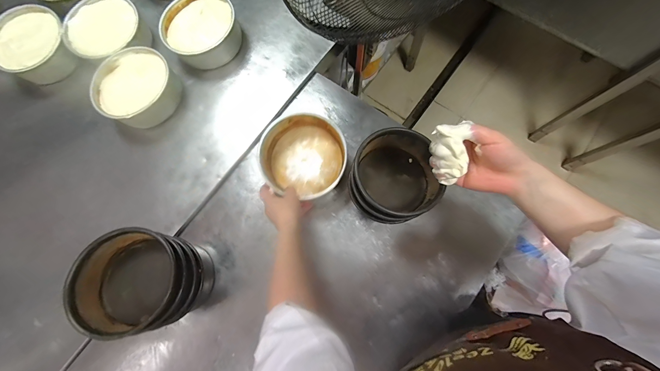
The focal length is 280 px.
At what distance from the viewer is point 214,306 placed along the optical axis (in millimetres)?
598

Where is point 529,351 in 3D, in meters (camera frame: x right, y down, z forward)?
(0.181, 0.151, 0.254)

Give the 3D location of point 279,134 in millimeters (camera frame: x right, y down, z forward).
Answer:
(-118, -118, 652)

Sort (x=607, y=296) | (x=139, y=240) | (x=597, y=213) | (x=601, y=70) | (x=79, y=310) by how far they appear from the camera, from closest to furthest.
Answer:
1. (x=607, y=296)
2. (x=597, y=213)
3. (x=79, y=310)
4. (x=139, y=240)
5. (x=601, y=70)

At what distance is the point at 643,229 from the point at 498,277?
1.323 ft

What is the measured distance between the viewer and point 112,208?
0.689 m

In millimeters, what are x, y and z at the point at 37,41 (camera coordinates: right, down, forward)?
(-740, -365, 706)

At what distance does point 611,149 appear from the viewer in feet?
4.270

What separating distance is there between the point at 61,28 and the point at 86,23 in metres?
0.067

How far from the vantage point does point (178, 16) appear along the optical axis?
68.8cm

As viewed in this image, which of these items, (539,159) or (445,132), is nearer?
(445,132)

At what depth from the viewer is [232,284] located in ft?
2.007

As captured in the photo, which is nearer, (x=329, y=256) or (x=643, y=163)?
(x=329, y=256)

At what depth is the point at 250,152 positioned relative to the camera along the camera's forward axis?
703mm

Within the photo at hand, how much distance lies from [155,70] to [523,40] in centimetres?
164.4

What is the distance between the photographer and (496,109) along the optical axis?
1.534 meters

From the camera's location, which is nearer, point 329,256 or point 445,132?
point 445,132

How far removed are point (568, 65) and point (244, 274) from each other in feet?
6.034

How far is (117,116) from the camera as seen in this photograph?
63.6 centimetres

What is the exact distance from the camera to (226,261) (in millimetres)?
626

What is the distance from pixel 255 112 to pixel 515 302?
776mm

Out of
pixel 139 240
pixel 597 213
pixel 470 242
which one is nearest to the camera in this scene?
pixel 597 213

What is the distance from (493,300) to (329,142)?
22.43 inches
